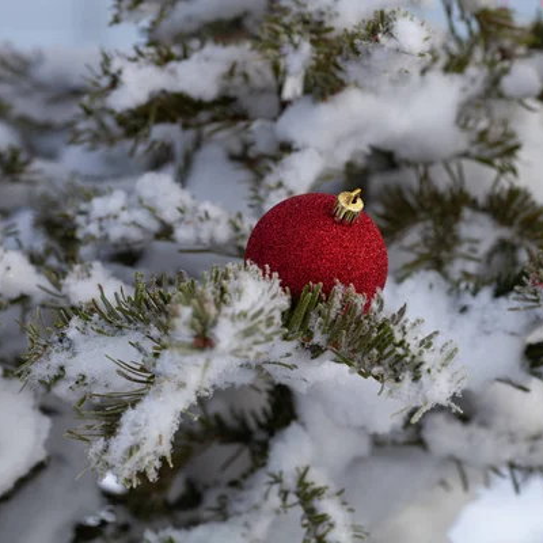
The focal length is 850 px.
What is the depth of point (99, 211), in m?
0.46
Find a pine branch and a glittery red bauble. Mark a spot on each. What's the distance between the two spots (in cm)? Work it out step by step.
Pine branch: pixel (376, 345), depth ~ 34.8 cm
Glittery red bauble: pixel (319, 246), depth ~ 36.5 cm
Offset in the image plane ~ 4.8 cm
Depth offset = 36.5 - 34.8 = 1.7 cm
Distance = sqrt(offset in the image plane**2 + depth offset**2) = sqrt(4.8**2 + 1.7**2) = 5.1 cm
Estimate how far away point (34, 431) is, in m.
0.47
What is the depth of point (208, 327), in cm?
30.3
